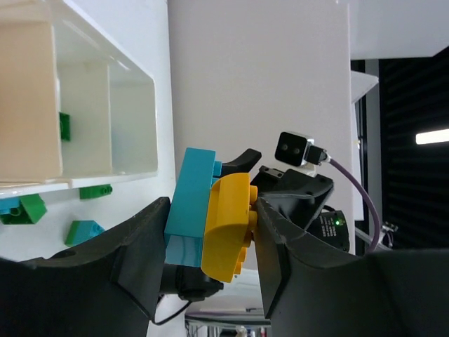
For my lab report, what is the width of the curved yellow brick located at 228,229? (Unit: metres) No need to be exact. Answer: 0.02 m.
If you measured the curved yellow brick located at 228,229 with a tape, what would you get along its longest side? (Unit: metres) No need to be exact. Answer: 0.06 m.
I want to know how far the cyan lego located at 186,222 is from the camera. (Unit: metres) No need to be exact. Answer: 0.13 m.
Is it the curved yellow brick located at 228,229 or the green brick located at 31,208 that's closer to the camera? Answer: The curved yellow brick.
